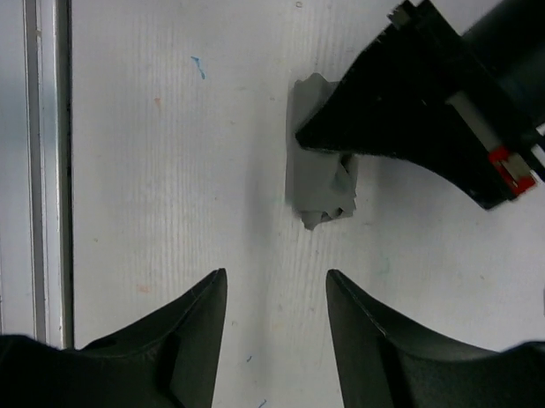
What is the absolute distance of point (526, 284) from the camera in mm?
278

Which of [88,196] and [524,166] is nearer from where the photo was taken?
[524,166]

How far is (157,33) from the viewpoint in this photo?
0.761 ft

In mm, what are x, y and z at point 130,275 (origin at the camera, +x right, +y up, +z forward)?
(-103, -52, 250)

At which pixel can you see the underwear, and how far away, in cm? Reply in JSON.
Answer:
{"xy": [320, 182], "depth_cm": 23.1}

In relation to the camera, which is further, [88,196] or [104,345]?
[88,196]

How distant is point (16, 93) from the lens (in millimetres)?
226

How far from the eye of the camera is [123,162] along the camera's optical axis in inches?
9.46

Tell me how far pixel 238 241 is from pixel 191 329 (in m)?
0.17

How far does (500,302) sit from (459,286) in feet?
0.13

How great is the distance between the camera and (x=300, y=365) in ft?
0.89

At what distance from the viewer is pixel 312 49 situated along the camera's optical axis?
9.50 inches

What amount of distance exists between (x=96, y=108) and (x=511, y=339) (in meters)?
0.37

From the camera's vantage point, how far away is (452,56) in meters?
0.14

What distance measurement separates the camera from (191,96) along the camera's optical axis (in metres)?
0.24

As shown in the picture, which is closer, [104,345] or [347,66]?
[104,345]

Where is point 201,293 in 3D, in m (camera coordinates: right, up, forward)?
(-0.021, -0.026, 0.102)

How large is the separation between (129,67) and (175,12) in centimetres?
4.8
